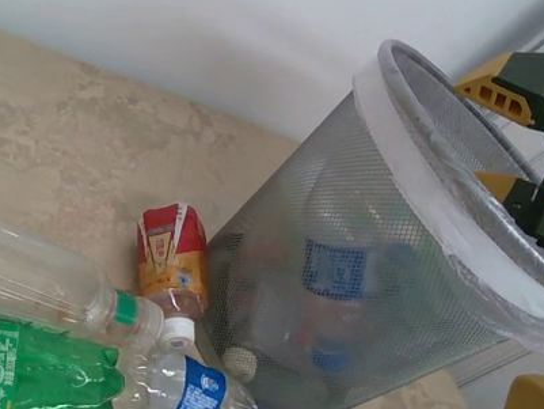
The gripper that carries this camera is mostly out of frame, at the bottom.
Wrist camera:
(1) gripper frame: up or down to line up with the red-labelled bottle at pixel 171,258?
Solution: down
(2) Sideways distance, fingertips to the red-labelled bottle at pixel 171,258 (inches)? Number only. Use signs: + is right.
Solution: -2.1
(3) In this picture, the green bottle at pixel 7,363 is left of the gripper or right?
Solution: left
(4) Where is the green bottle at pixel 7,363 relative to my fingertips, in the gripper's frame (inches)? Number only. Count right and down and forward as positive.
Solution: (-5.5, 6.1, 7.0)
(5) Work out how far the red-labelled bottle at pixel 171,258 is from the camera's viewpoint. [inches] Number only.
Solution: 17.9
